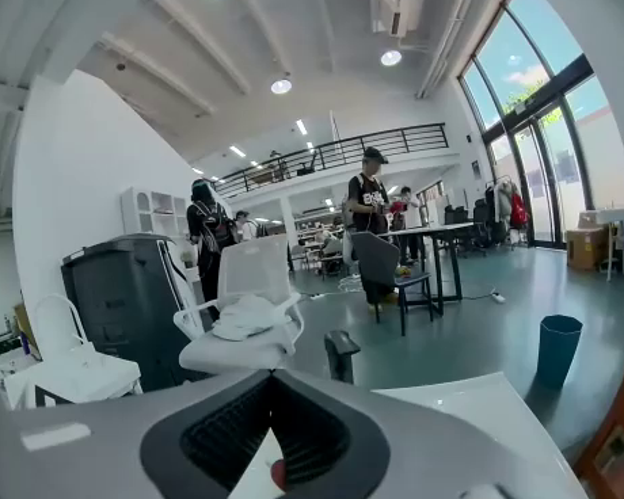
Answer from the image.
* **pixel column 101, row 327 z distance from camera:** 0.68 m
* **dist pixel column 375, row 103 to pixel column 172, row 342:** 7.11 m
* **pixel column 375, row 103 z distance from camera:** 5.44 m
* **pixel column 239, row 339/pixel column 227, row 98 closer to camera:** pixel column 239, row 339
